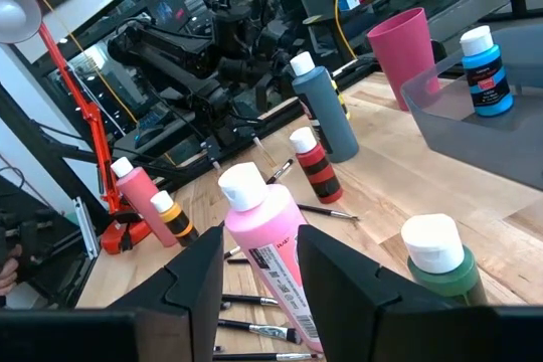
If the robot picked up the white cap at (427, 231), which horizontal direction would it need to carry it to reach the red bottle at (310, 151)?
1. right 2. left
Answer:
2.
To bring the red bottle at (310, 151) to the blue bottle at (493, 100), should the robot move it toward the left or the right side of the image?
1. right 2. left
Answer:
1.
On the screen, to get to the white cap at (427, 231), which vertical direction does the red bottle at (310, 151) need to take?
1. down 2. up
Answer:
1.
